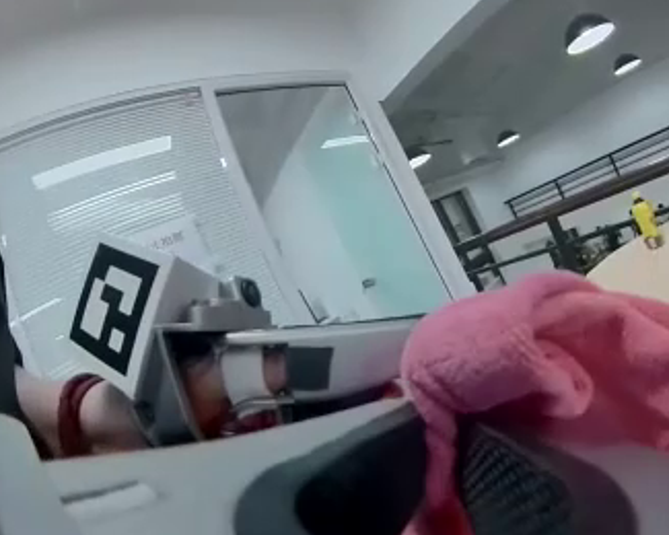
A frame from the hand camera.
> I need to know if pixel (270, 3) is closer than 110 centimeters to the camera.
No.
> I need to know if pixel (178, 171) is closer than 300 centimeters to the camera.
Yes.
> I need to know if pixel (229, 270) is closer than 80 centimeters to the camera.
No.
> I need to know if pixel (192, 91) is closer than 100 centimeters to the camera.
No.
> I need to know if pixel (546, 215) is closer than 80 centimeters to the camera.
No.
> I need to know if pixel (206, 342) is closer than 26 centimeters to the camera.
Yes.
